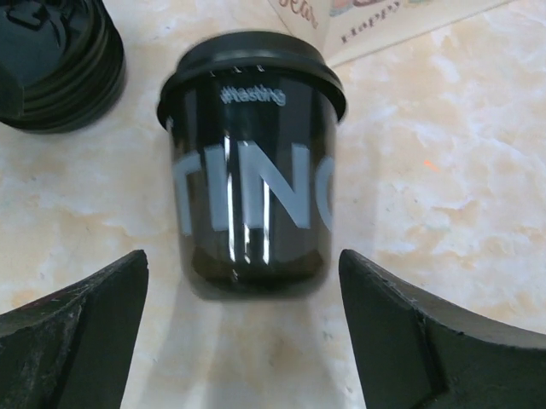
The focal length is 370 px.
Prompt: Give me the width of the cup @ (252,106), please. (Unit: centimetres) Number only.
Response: 6.8

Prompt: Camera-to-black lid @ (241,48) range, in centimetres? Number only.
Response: 14.4

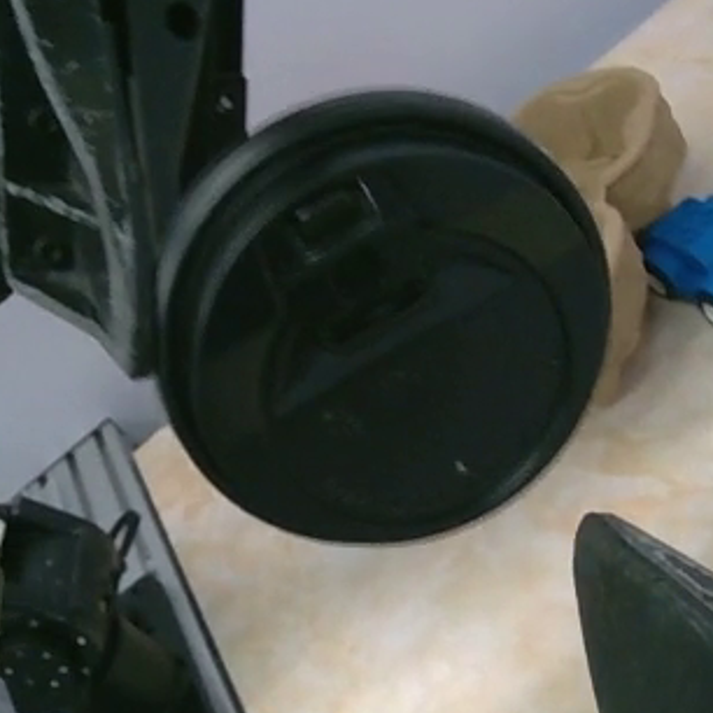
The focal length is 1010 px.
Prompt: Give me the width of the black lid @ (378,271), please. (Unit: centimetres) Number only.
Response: 8.2

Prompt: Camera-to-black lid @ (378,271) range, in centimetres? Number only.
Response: 17.5

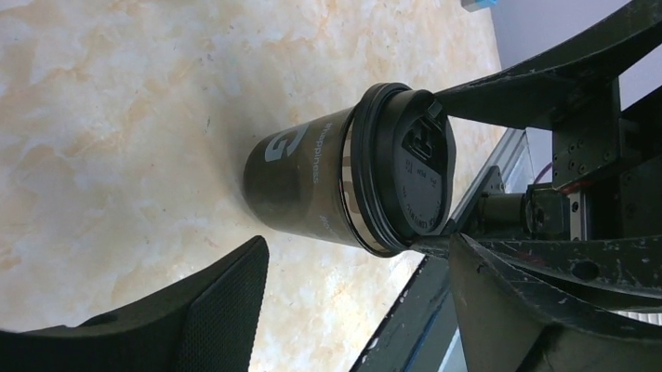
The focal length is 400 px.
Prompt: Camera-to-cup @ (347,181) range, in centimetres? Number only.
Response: 18.8

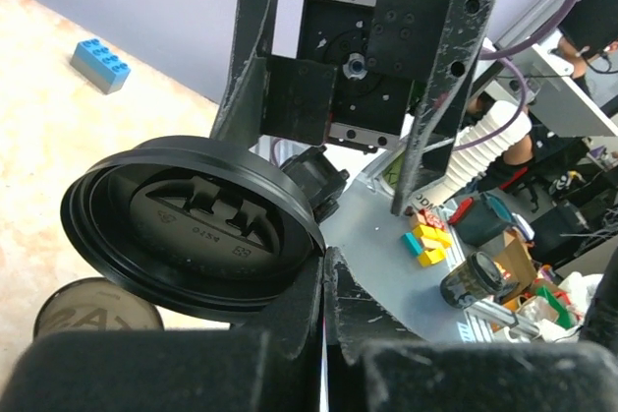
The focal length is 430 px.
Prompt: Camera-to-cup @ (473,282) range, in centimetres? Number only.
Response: 78.6

